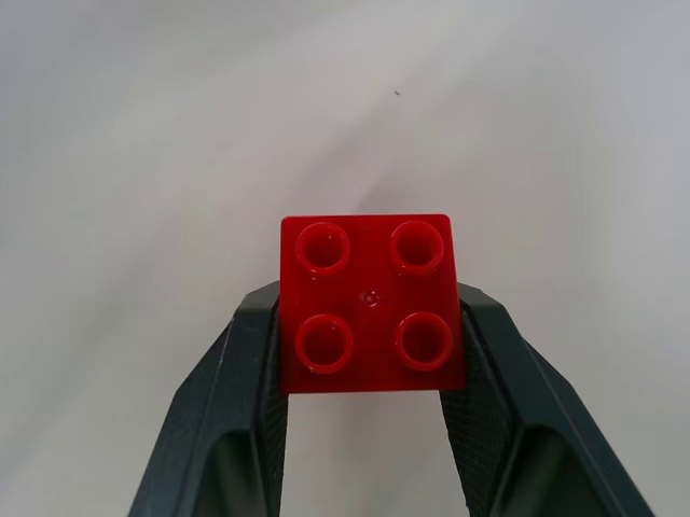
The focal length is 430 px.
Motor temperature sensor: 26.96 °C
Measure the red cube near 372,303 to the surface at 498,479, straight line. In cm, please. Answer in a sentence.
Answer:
That's roughly 3.3 cm.
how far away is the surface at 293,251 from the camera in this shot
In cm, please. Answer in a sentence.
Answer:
That's 7.8 cm.
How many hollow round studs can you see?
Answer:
I can see four hollow round studs.
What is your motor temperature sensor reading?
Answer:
26.96 °C
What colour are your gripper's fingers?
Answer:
Dark grey, nearly black.
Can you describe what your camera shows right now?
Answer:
A red toy building block with round studs is held between my two dark gripper fingers. Behind it is a plain, pale surface with soft shadows and a tiny dark speck.
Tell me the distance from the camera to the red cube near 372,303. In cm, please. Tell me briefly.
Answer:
Somewhere near 7.6 cm.
